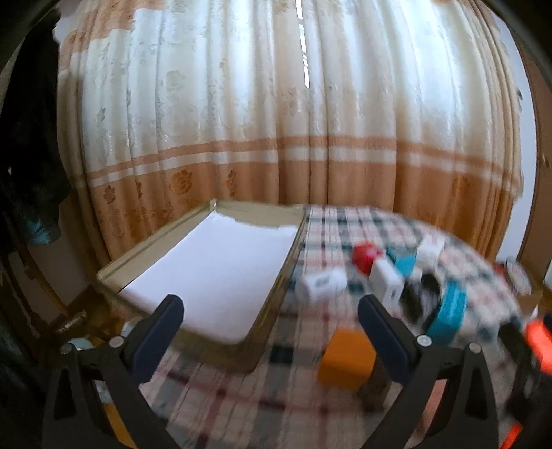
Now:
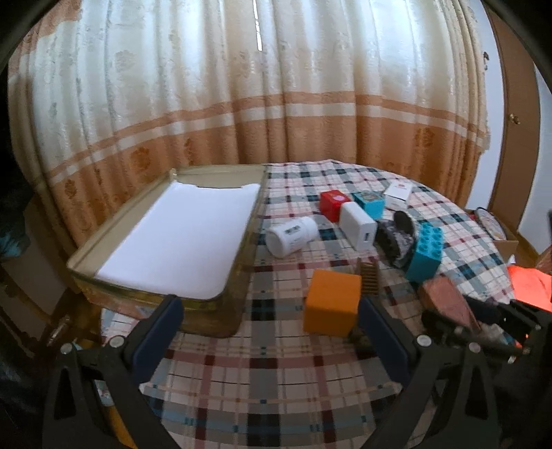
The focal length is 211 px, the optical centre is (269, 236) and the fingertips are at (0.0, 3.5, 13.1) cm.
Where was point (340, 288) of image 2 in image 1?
[358, 348]
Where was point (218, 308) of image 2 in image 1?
[239, 351]
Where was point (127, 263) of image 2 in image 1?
[154, 285]
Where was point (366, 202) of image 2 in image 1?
[398, 258]
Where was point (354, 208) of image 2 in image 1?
[385, 264]
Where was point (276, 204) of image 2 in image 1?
[311, 250]
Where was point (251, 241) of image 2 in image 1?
[281, 287]
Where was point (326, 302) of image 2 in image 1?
[342, 361]
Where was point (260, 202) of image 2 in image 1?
[295, 246]
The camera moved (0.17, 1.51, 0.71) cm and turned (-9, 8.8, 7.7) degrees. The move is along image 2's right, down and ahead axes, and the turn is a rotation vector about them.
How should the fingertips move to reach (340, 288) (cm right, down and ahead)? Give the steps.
In image 1: (358, 348)
Lens distortion: too large to triangulate
Estimated depth ≈ 14.9 cm
Right of the camera ≈ 5.3 cm
Down from the camera ≈ 3.9 cm
Offset = (right, down, depth) - fingertips = (5.3, 3.9, 14.9) - (0.0, 3.5, 13.1) = (5.3, 0.4, 1.8) cm
Between the fingers? no
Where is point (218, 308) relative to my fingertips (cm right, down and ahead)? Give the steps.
In image 1: (239, 351)
Lens distortion: too large to triangulate
Estimated depth ≈ 13.1 cm
Right of the camera ≈ -3.4 cm
Down from the camera ≈ 4.7 cm
Offset = (right, down, depth) - fingertips = (-3.4, 4.7, 13.1) - (0.0, 3.5, 13.1) = (-3.4, 1.2, 0.0) cm
Between the fingers? maybe
